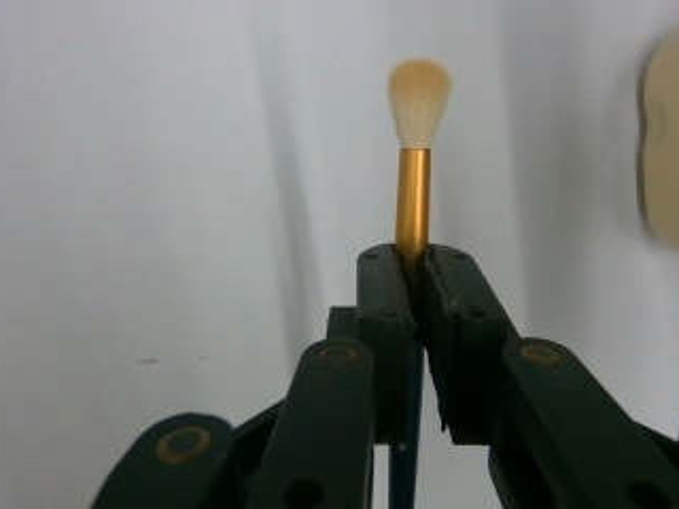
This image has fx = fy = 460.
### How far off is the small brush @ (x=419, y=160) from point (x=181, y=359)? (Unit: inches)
About 4.9 inches, straight-line.

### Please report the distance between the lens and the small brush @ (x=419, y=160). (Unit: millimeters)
Looks like 80 millimeters.

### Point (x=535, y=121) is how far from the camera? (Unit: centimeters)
The depth is 16.0 centimeters.

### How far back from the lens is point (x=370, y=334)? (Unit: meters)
Approximately 0.071 meters.

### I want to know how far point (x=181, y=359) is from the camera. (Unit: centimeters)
I'd say 16.8 centimeters.

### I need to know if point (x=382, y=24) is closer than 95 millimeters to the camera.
No

